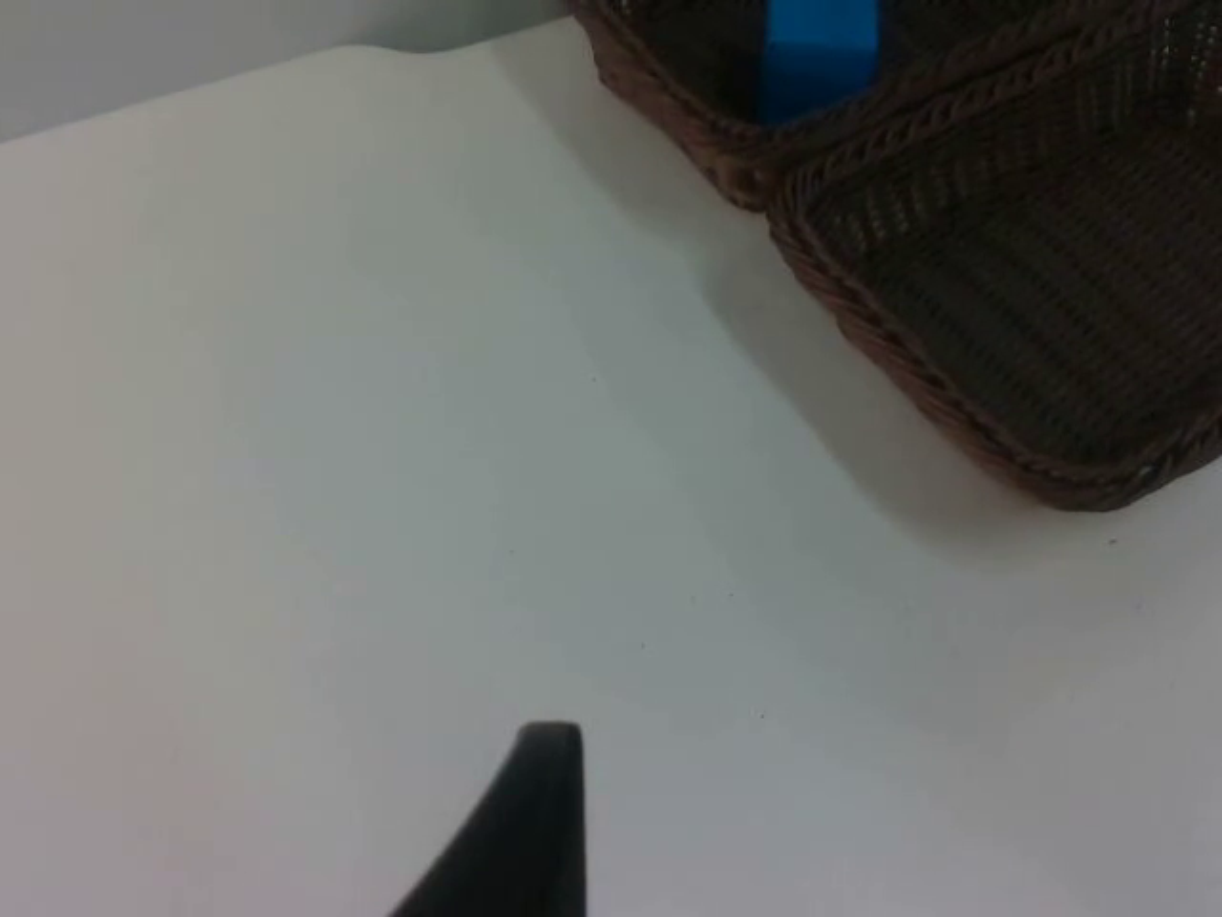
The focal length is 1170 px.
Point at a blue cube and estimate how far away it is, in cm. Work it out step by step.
Pixel: (821, 54)
Edge pixels: (760, 63), (877, 63)
Apparent size = 877 − 760 = 117 px
Physical size ≈ 5.2 cm
Depth = focal length × physical size ÷ apparent size = 1170 × 5.2 ÷ 117 = 52.0 cm
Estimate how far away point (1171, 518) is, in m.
0.47
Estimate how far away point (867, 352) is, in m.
0.46
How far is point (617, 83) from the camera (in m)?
0.58
